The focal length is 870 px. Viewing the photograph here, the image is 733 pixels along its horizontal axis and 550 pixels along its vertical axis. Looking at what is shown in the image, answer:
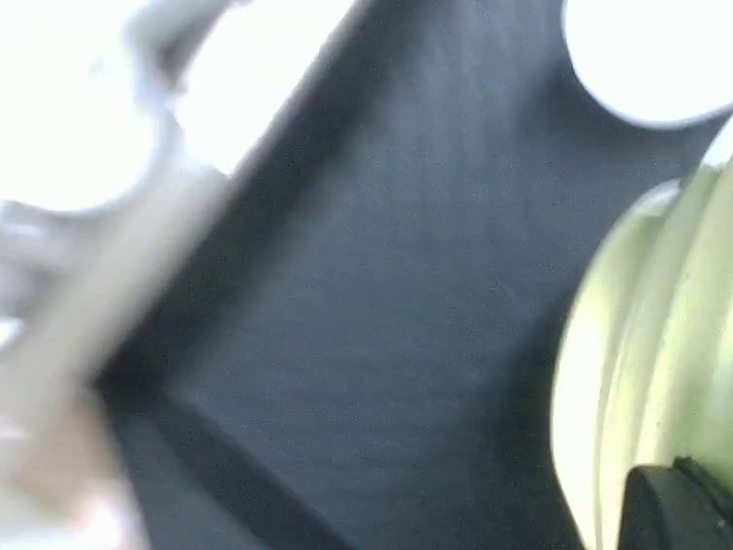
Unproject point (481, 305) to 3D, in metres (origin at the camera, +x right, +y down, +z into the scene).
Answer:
(0.040, 0.011, 0.305)

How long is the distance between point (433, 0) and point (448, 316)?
0.105 meters

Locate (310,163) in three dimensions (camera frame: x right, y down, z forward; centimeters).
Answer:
(-1.9, -3.8, 30.0)

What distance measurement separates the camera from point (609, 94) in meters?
0.293

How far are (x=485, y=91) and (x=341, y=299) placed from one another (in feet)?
0.280

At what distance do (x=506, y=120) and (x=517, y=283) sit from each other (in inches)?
2.19

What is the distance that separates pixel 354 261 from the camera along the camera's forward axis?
0.996 ft

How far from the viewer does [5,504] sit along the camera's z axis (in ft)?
1.008

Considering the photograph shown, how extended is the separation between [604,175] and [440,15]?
0.252ft

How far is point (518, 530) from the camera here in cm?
30.9

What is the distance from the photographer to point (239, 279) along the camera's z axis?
0.304 metres

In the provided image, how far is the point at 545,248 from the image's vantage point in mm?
302

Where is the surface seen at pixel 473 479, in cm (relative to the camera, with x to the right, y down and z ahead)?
(3.8, 7.3, 30.8)

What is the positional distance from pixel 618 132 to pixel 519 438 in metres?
0.111

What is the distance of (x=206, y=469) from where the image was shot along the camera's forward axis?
1.001 ft

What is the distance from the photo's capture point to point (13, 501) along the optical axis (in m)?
0.307

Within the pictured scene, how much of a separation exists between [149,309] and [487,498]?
0.445 ft

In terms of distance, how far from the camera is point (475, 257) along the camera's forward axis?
0.303 metres
